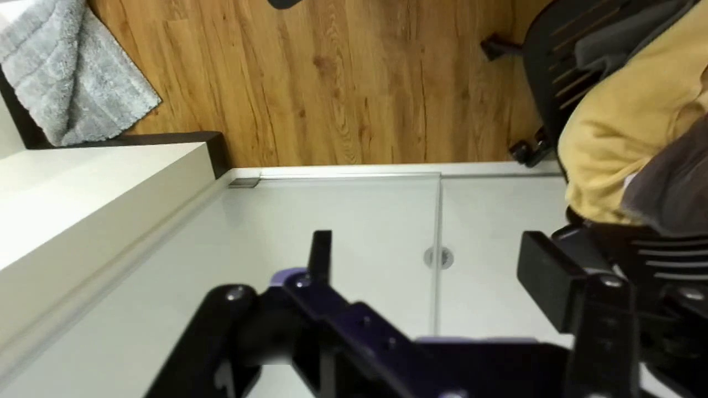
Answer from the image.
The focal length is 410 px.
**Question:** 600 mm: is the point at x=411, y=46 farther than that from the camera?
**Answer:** Yes

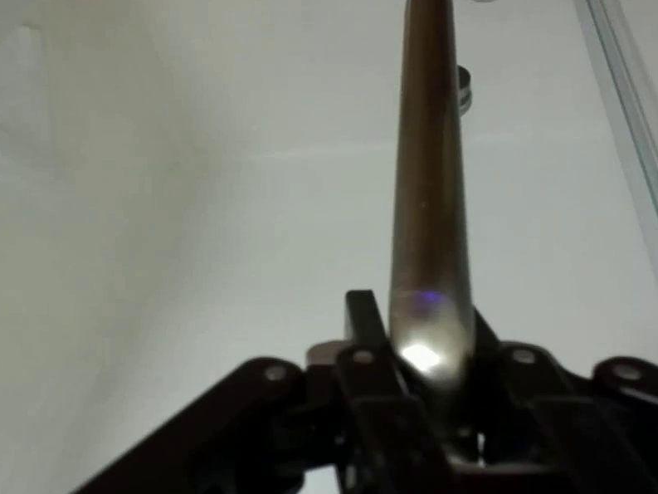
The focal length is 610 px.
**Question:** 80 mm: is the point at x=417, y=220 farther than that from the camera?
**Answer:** Yes

